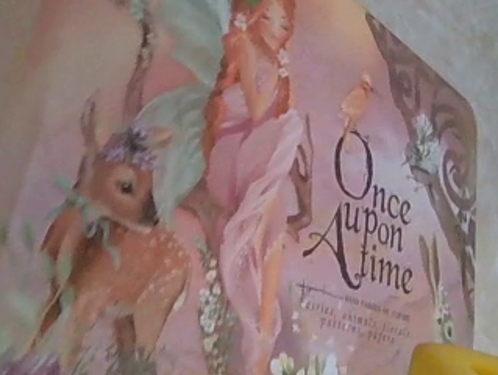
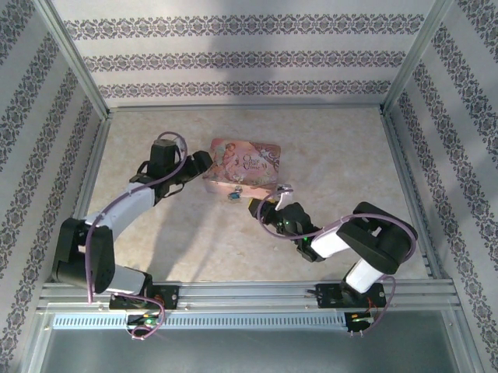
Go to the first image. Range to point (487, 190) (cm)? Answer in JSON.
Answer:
{"estimate_cm": 55.9}
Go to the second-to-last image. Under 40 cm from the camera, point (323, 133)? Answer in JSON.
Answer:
{"estimate": true}
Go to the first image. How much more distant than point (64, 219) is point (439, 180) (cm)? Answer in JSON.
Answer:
{"estimate_cm": 15.0}
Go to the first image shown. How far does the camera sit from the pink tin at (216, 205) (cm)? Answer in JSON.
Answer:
{"estimate_cm": 18.3}
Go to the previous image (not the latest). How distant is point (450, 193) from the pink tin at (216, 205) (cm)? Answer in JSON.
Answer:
{"estimate_cm": 15.7}
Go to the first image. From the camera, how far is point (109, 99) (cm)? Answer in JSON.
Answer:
{"estimate_cm": 15.6}
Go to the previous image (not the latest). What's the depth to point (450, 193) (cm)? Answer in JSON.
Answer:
{"estimate_cm": 30.0}
